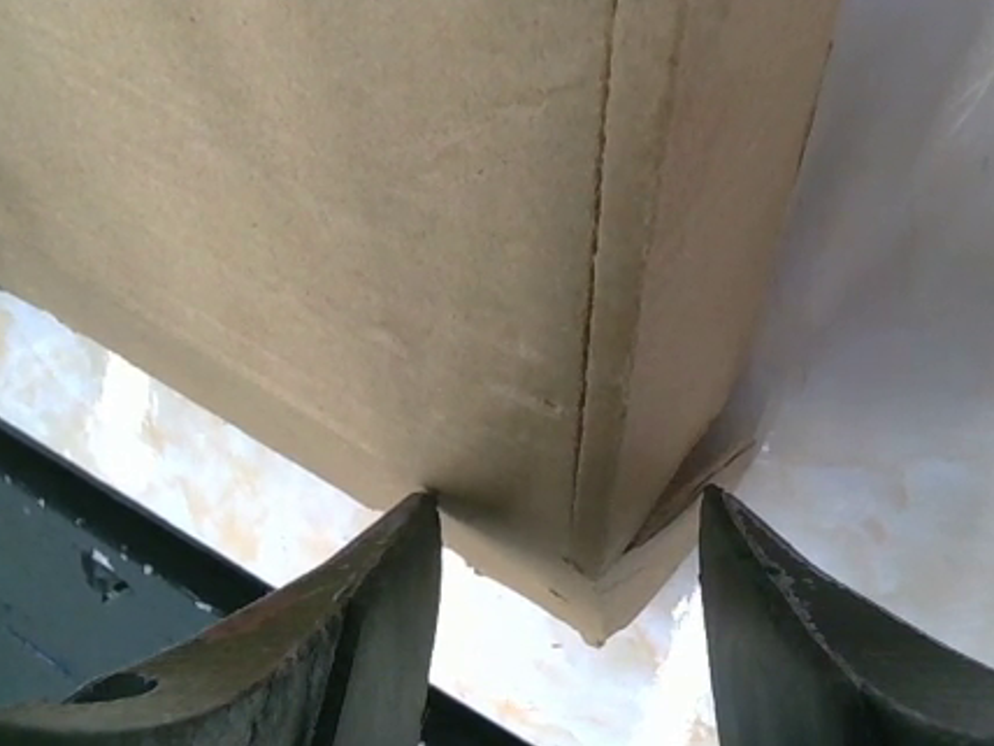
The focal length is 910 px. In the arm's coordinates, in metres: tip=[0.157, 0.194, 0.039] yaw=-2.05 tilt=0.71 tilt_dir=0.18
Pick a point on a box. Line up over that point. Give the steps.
Box: at (395, 128)
Spot straight below the gripper: (571, 510)
Error right in the picture ≈ 0.003 m
Error up in the picture ≈ 0.063 m
Picture right, in the arm's axes = (cos(yaw), sin(yaw)) = (cos(-2.05), sin(-2.05)) = (-0.461, -0.887)
Picture up, in the arm's axes = (-sin(yaw), cos(yaw)) = (0.887, -0.461)
Move = error right × picture right + error up × picture up = 0.003 × (-0.461, -0.887) + 0.063 × (0.887, -0.461) = (0.054, -0.032) m
New position = tip + move = (0.157, 0.194) + (0.054, -0.032) = (0.211, 0.162) m
Distance to move = √(0.054² + (-0.032)²) = 0.063 m
Already lined up (within 0.02 m)? 0.063 ≥ 0.02, so no
